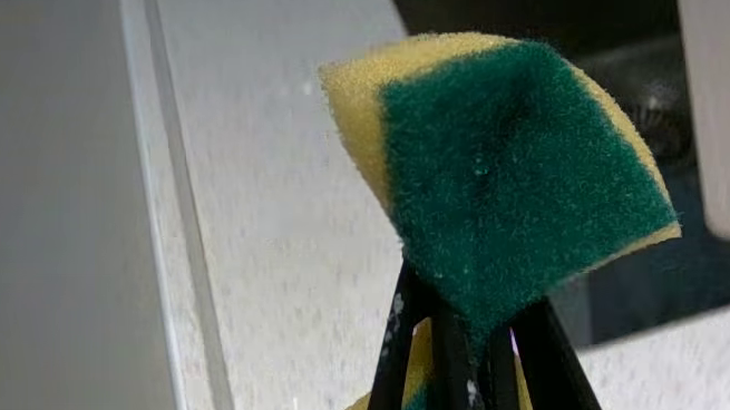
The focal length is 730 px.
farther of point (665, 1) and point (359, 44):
Point (665, 1)
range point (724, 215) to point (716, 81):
7 cm
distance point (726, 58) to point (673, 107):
37 cm
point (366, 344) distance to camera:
35 cm
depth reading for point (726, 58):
38 cm
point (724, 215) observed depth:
36 cm
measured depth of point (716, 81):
38 cm
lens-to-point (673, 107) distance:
73 cm
